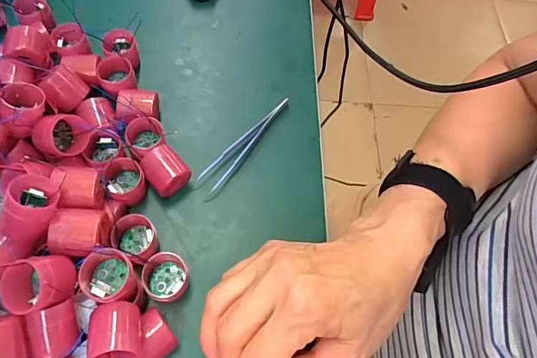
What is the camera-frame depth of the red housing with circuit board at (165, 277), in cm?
29.4
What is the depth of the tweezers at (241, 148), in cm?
36.0
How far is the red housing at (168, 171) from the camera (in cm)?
33.3
